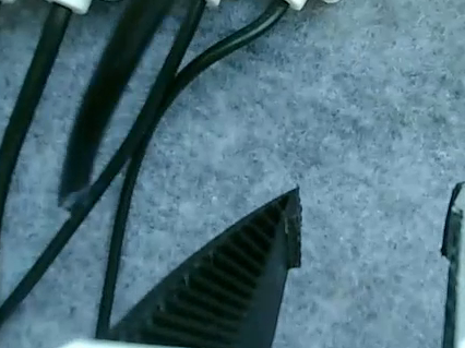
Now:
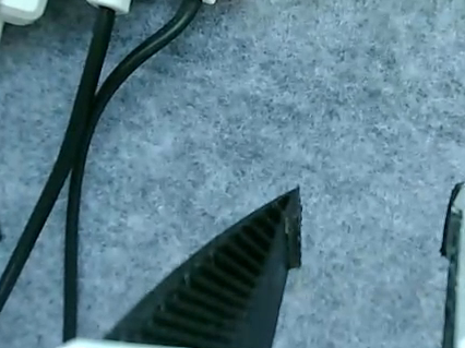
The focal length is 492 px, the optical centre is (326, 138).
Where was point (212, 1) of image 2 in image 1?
[299, 7]
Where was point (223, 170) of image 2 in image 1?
[281, 171]
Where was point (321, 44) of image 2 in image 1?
[394, 65]
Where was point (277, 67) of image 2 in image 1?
[349, 80]
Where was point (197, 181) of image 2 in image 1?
[254, 178]
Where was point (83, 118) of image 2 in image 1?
[157, 101]
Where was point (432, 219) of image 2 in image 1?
out of view
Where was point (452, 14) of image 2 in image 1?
out of view
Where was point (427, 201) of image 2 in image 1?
out of view
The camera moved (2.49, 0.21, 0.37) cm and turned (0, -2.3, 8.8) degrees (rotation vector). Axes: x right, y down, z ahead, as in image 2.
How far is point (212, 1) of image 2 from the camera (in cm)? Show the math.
Same point in image 1: (299, 7)
Lens distortion: small
Without the rotation = (299, 7) rotated by (0, 2.3, -8.8) degrees = (299, 11)
Parallax in x = 299 - 212 = 87 px
Pixels from centre = 299 - 326 = -27 px
Depth = (focal length · move right - pixels from centre · move ahead) / parallax = (492 · 2.49 - (-27) · 0.37) / 87 = (1225.08 - (-9.99)) / 87 = 1235.07 / 87 = 14.2 cm
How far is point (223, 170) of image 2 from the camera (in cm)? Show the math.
Same point in image 1: (281, 171)
Lens distortion: small
Without the rotation = (281, 171) rotated by (0, 2.3, -8.8) degrees = (306, 176)
Parallax in x = 306 - 223 = 83 px
Pixels from centre = 306 - 326 = -20 px
Depth = (focal length · move right - pixels from centre · move ahead) / parallax = (492 · 2.49 - (-20) · 0.37) / 83 = (1225.08 - (-7.4)) / 83 = 1232.48 / 83 = 14.8 cm
